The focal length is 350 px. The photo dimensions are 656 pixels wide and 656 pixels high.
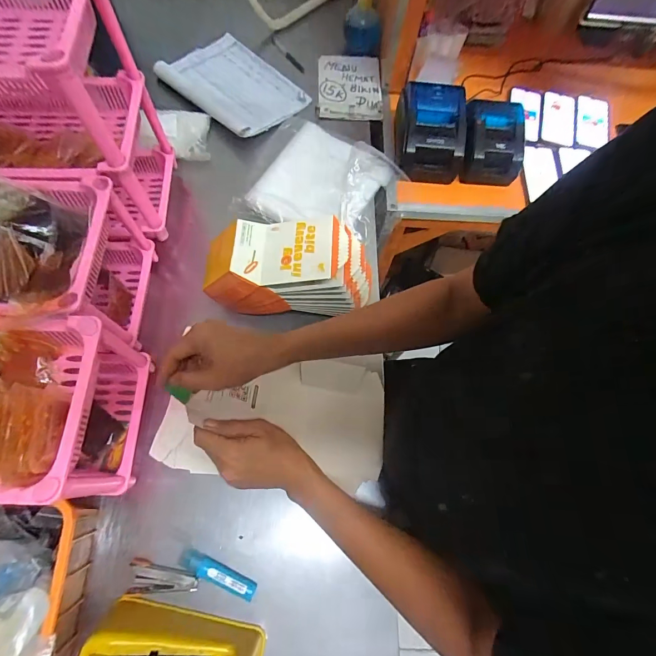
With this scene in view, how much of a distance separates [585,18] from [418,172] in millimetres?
384

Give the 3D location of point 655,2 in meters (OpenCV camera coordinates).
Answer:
(0.573, -0.569, 0.647)

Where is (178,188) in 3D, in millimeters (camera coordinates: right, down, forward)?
(-296, -274, 699)

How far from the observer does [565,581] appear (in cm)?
30.9

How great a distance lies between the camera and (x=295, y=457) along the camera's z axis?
1.309 feet

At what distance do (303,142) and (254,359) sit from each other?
0.540 m

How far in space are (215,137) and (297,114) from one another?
192mm

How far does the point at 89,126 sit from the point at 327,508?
0.537m

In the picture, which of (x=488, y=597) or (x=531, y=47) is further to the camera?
(x=531, y=47)

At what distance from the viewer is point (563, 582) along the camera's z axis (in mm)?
309

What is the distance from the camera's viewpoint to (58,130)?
1.859 feet

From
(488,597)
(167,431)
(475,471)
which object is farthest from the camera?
(167,431)

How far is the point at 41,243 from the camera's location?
46.8cm

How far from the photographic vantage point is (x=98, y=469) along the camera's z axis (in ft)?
1.657

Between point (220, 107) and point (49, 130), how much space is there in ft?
1.064

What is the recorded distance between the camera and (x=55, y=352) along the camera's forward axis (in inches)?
16.88

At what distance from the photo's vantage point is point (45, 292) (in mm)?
413

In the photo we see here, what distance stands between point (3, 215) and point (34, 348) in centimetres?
17.9

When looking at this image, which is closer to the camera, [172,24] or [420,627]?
[420,627]

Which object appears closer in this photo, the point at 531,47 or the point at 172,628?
the point at 172,628

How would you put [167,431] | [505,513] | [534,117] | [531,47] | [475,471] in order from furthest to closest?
[531,47] → [534,117] → [167,431] → [475,471] → [505,513]

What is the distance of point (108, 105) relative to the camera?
57.5 centimetres

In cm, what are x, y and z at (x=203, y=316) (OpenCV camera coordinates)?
(-26.4, -2.3, 73.9)
